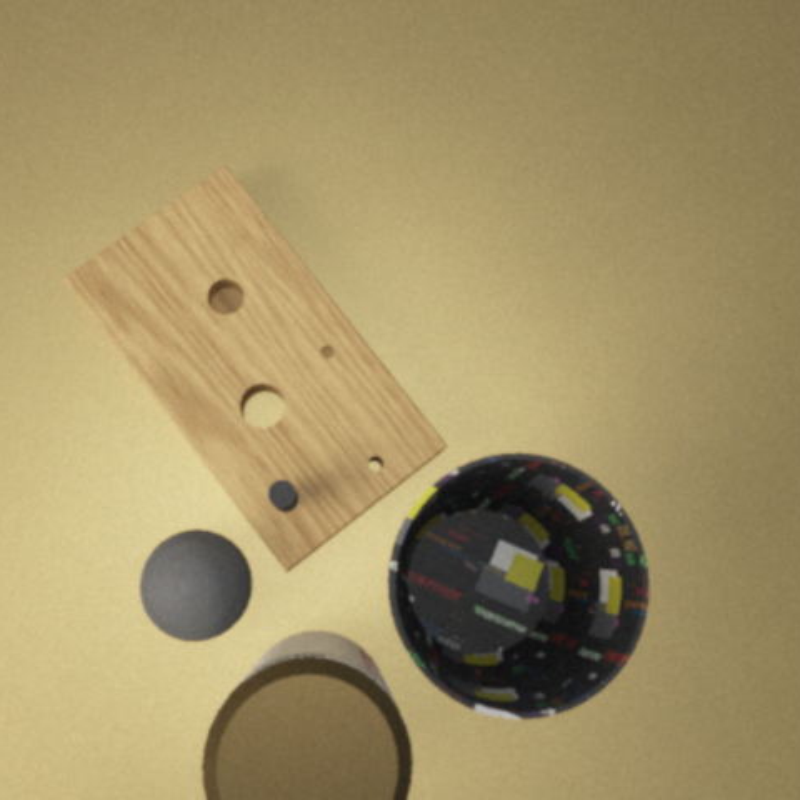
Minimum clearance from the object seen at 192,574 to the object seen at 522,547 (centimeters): 5.1
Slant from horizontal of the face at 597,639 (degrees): 85
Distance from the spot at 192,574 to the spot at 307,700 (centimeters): 10.8
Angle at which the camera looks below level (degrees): 80
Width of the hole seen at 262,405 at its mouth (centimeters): 1.7
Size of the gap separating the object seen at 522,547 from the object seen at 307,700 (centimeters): 1.0
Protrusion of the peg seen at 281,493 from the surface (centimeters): 2.9
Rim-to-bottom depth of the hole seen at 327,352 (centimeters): 0.4
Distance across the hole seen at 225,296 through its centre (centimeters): 1.4
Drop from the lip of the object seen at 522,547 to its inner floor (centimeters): 8.8
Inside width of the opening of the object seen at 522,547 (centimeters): 7.4
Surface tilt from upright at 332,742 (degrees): 90
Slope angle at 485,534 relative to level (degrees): 0
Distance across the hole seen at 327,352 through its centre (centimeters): 0.5
